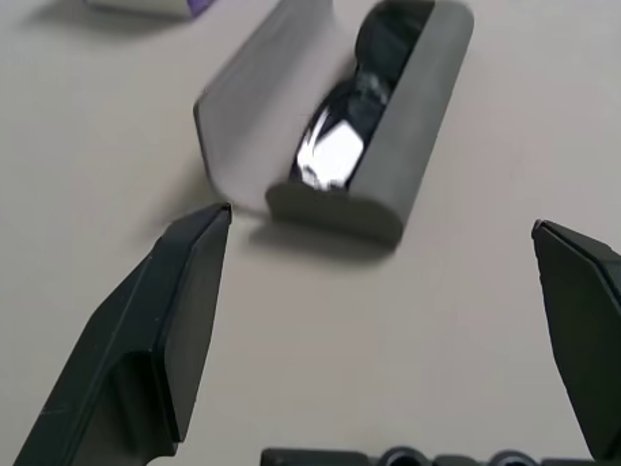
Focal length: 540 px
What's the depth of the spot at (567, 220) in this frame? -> approximately 23 cm
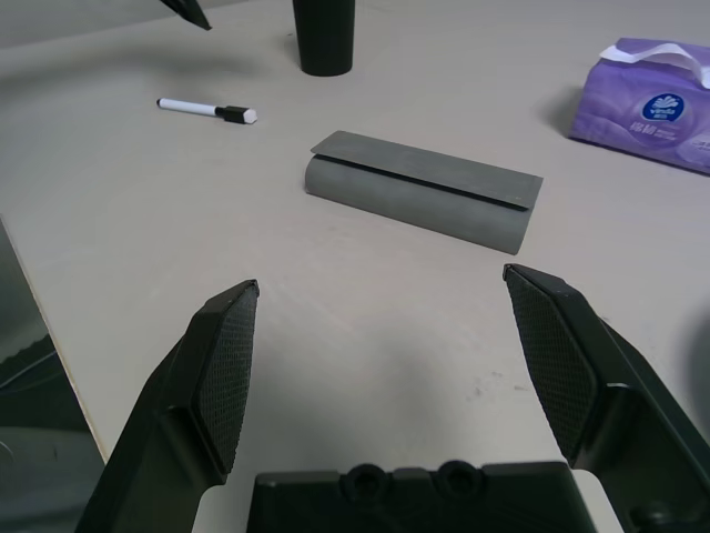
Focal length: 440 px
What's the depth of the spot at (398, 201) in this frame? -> approximately 30 cm
